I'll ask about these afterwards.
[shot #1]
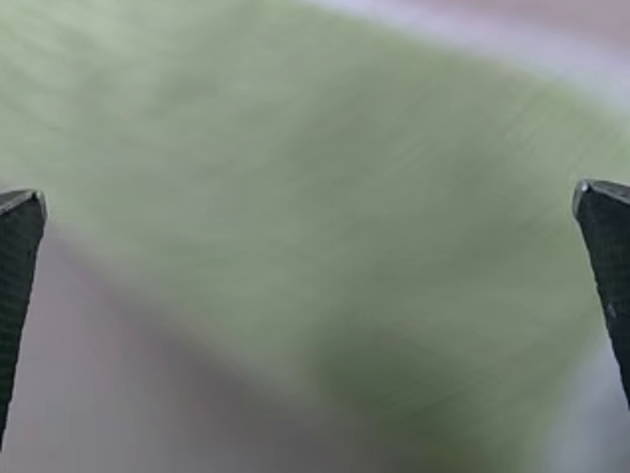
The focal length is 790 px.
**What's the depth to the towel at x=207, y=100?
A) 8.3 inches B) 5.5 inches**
A

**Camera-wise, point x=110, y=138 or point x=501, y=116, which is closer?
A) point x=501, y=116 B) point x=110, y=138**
A

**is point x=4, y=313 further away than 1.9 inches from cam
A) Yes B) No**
A

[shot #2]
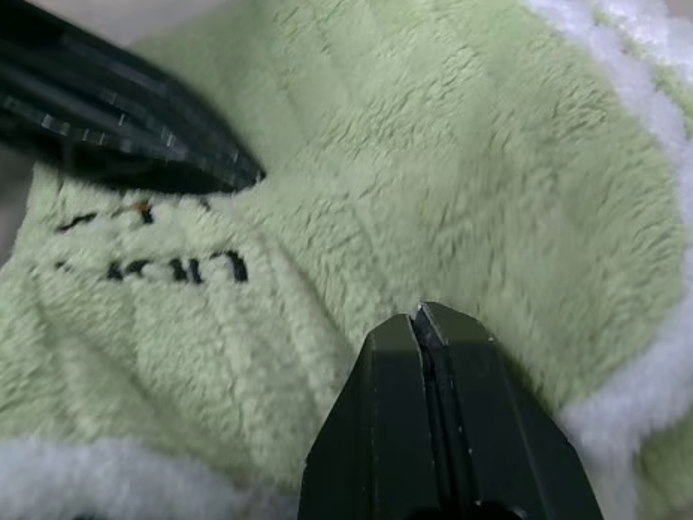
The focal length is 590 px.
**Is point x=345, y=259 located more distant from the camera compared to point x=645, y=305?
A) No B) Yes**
B

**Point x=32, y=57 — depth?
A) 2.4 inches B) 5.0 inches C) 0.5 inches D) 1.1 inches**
B

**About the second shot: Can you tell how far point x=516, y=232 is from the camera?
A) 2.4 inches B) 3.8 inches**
B

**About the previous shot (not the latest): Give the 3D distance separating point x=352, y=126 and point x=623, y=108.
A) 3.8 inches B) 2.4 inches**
B

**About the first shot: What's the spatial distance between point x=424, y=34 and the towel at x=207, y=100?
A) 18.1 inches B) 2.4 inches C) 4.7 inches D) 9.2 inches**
B

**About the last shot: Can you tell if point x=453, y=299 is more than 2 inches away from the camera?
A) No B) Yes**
B

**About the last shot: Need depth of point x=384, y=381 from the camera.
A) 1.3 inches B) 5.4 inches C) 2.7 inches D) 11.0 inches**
C

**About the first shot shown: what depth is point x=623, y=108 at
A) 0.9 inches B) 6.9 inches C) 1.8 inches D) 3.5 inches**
B

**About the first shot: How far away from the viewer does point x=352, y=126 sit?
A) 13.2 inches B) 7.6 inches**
B

